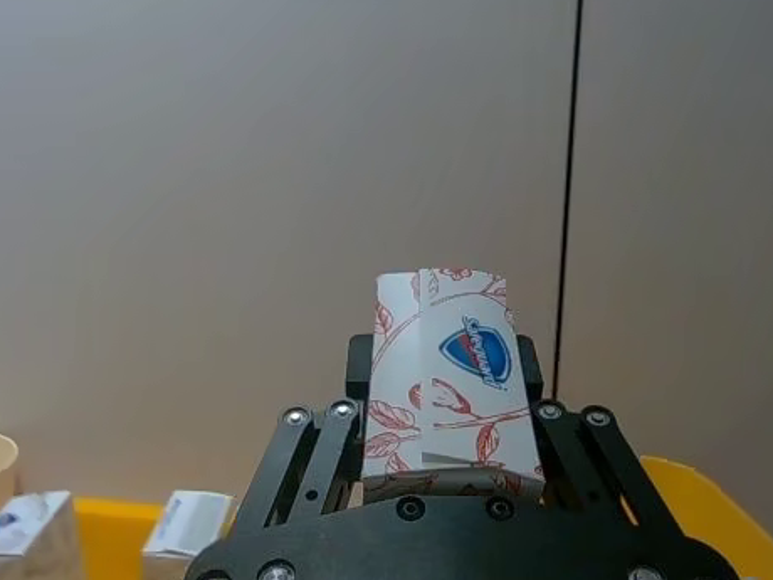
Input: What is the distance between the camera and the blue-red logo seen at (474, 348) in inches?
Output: 6.0 in
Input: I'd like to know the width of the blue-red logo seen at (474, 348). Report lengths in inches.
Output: 0.6 in
